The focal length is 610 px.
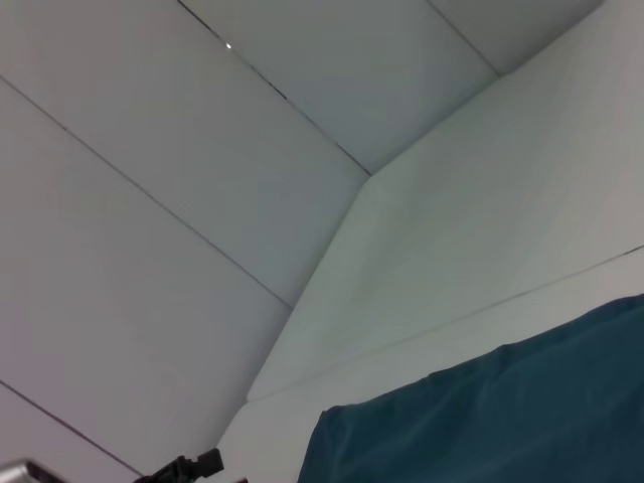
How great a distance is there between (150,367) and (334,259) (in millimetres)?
382

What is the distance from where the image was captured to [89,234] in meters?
1.006

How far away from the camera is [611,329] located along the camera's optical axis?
16.73 inches

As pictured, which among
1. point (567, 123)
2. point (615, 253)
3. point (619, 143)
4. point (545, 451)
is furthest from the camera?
point (567, 123)

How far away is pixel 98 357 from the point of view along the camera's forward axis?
948 mm

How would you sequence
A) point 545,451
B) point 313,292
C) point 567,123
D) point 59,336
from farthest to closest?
1. point 313,292
2. point 59,336
3. point 567,123
4. point 545,451

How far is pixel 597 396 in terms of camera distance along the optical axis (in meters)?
0.395

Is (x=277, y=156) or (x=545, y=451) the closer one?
(x=545, y=451)

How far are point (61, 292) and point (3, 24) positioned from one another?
18.70 inches

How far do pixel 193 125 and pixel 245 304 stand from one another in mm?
359

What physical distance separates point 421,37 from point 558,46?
238 mm

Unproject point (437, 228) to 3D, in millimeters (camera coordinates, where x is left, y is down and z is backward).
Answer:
(-148, -21, -828)

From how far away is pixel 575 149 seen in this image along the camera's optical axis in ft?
2.174

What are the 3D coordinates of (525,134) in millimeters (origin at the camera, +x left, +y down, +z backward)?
(-259, -144, -804)

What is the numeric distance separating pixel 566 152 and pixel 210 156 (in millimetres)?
699

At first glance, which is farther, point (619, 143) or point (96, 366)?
point (96, 366)

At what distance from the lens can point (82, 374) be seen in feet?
3.045

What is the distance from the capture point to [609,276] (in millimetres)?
469

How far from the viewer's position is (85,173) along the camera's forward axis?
3.403ft

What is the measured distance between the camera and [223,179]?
117.0 centimetres

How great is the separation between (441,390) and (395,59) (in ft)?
2.423

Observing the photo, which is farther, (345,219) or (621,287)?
(345,219)

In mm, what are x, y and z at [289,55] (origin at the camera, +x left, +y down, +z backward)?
(76, -371, -1205)
